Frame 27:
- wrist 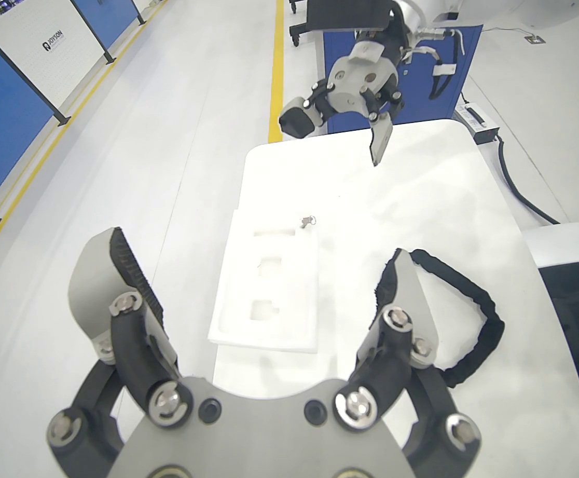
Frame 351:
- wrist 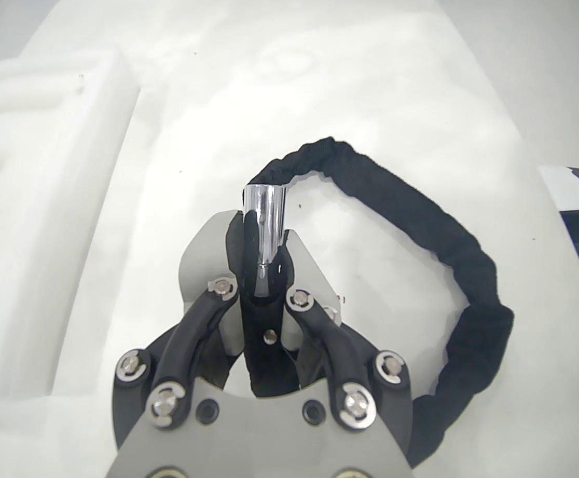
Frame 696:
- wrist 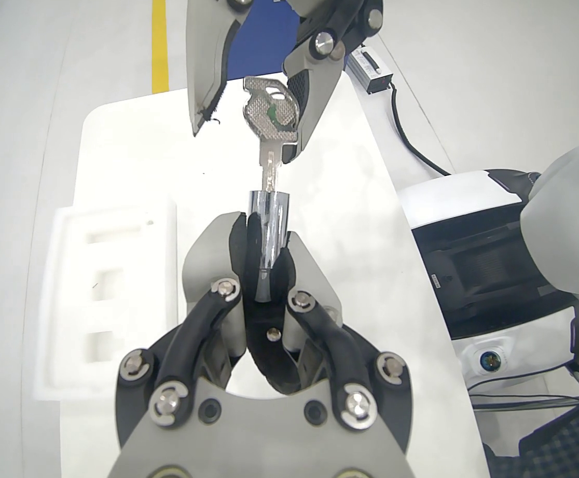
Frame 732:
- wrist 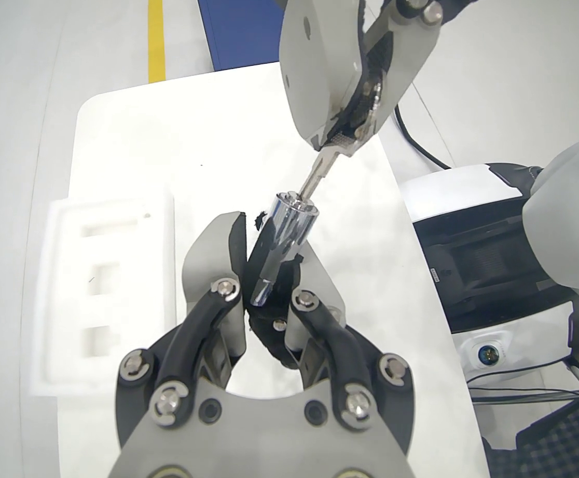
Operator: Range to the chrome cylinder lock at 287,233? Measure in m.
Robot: ~0.10 metres
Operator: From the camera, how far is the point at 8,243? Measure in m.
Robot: ~0.95 metres
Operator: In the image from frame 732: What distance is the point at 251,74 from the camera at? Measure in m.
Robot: ~0.52 metres
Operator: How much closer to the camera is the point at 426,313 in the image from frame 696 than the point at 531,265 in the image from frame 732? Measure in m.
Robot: 0.27 metres
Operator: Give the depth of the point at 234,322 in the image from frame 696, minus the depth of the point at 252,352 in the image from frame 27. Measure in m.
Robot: -0.38 metres
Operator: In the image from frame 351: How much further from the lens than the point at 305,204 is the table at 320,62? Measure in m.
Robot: ~0.07 metres
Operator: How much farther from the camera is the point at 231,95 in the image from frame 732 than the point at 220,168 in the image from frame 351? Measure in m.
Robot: 0.28 metres
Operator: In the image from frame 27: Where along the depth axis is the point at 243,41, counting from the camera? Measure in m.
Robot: ~2.56 metres
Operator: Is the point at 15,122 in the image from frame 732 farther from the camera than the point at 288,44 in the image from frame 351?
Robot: yes
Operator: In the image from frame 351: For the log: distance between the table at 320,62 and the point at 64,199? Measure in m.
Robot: ~0.29 metres
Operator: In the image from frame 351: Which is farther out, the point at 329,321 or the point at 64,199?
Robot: the point at 64,199
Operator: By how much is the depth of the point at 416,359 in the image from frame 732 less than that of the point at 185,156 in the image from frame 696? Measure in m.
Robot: 0.10 metres
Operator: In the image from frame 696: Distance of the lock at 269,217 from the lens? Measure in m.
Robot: ~0.11 metres
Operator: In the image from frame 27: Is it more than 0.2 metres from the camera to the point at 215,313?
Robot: yes
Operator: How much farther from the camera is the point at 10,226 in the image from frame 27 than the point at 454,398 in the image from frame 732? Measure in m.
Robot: 1.38 metres
